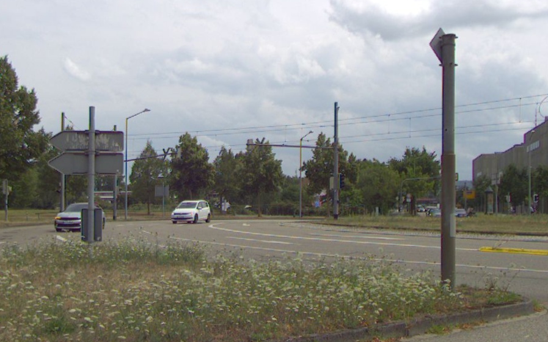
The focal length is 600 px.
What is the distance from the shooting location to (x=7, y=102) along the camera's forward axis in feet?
130

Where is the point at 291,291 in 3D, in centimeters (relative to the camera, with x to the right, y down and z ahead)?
(20, 143, 751)

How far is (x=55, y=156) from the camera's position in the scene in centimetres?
1339

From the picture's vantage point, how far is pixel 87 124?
1337 centimetres

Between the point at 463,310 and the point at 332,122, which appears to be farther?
the point at 332,122

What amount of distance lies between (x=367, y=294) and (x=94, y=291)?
3613mm

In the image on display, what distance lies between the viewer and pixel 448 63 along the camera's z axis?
9498mm

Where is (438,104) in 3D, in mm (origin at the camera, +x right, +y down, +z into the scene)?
(2359, -935, 9397)

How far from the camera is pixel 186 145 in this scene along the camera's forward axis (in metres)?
65.9

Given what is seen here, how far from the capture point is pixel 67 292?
7977 mm

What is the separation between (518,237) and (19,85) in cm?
3351

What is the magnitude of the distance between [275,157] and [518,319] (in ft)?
216

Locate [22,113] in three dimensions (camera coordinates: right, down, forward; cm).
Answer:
(-1783, -400, 4060)

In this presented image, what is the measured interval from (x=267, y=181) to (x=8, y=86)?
3917 centimetres

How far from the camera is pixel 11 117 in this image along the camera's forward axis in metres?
36.8

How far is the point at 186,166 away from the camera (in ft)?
221

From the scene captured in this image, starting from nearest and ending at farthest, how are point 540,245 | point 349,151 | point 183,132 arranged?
point 540,245, point 183,132, point 349,151

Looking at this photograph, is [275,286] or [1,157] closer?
[275,286]

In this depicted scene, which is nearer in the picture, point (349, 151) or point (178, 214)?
point (178, 214)

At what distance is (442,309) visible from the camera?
7.49 metres

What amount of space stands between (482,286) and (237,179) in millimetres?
64272

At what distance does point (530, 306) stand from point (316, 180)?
227 ft

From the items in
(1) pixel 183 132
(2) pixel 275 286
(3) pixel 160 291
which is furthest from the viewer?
(1) pixel 183 132
